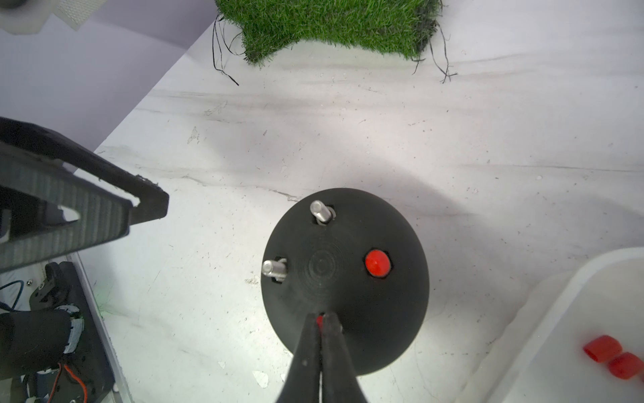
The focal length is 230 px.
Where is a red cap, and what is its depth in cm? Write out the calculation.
Position in the image: (376, 261)
Edges: (371, 250), (384, 276)
Apparent size = √((384 − 371)² + (276 − 250)²) = 29 px
True size ≈ 1.3 cm
Depth = focal length × true size ÷ apparent size = 230 × 1.3 ÷ 29 = 10.3 cm
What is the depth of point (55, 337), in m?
0.262
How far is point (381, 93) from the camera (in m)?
0.287
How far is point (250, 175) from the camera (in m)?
0.301
